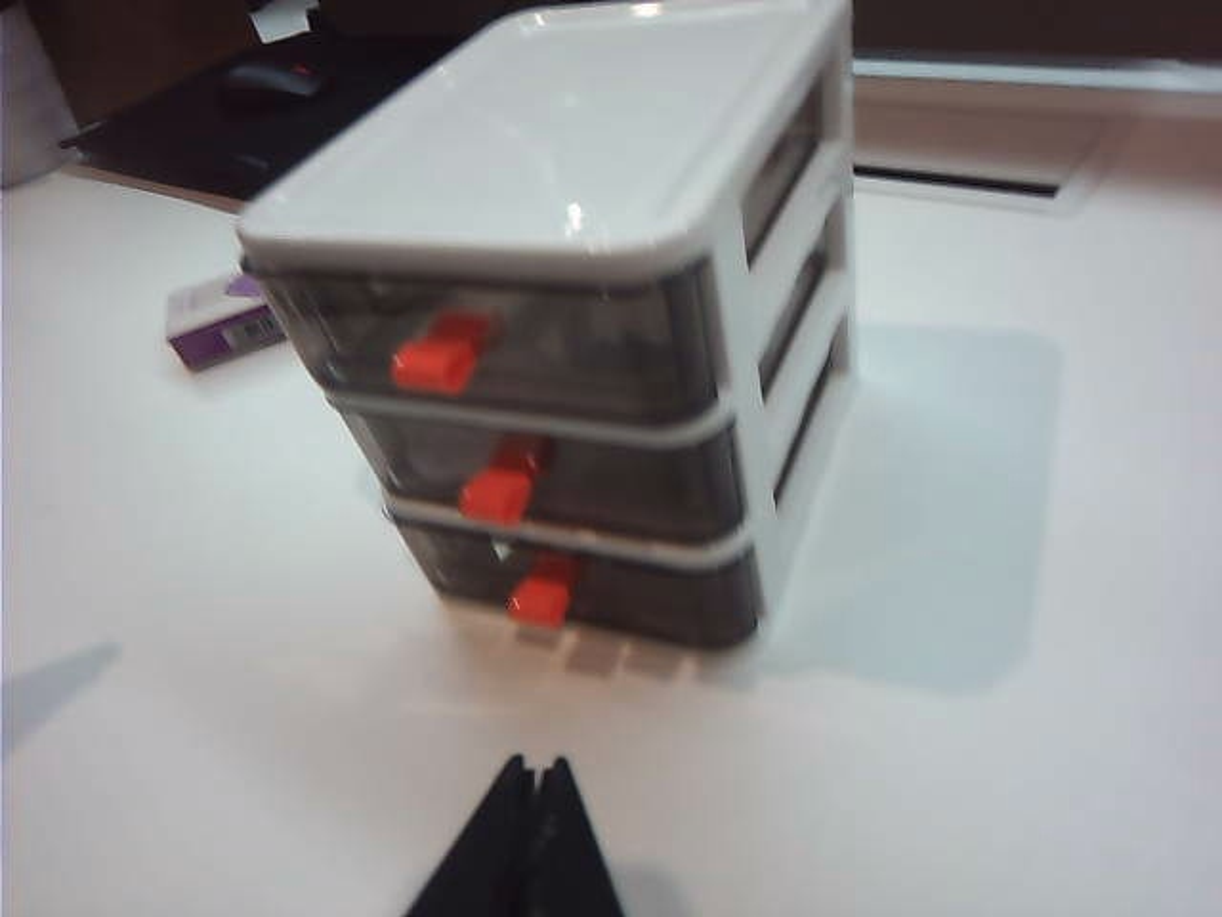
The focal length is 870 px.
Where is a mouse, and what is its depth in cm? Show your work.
Position in the image: (256, 85)
Edges: (220, 85), (325, 85)
Size in pixels = 325 - 220 = 105 px
Actual size ≈ 9.6 cm
Distance = focal length * actual size / size in pixels = 870 * 9.6 / 105 = 79.5 cm
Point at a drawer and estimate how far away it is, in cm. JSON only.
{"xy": [548, 587], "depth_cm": 28.2}
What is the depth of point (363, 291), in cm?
22.0
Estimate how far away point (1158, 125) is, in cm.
49.6
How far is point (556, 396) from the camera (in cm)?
22.8
